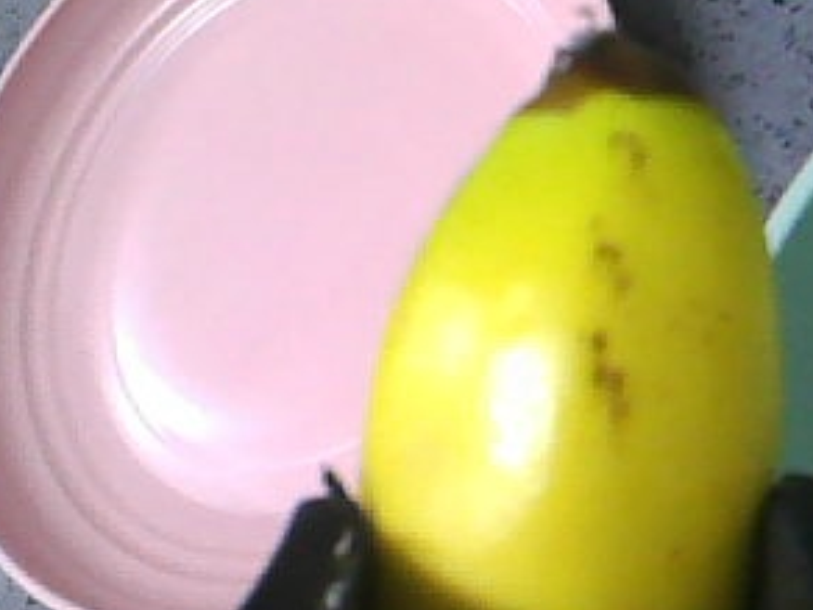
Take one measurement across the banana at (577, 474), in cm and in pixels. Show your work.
Physical span ≈ 2.9 cm
Opposite edges: (363, 467), (766, 482)
Span in pixels = √((766 - 363)² + (482 - 467)²) = 403 px
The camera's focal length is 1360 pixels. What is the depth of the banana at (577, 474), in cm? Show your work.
Distance = focal length · physical span / span in pixels = 1360 · 2.9 / 403 = 9.8 cm
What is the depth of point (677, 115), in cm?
10.1
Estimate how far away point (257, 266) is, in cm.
34.1
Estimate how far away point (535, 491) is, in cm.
9.1
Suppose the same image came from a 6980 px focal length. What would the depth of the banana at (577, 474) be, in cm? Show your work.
Distance = focal length · physical span / span in pixels = 6980 · 2.9 / 403 = 50.2 cm
